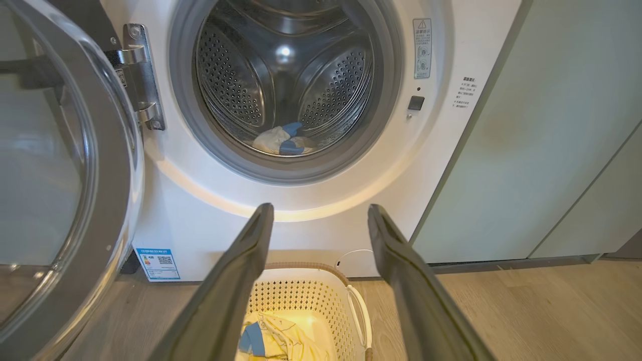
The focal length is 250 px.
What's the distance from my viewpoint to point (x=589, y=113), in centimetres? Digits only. 42.7
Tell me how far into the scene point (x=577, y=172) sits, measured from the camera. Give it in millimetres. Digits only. 512
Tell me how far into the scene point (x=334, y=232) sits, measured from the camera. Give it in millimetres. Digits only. 510
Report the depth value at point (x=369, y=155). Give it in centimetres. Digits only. 43.8
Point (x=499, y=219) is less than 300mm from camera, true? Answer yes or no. No
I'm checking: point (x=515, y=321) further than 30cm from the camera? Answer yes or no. Yes
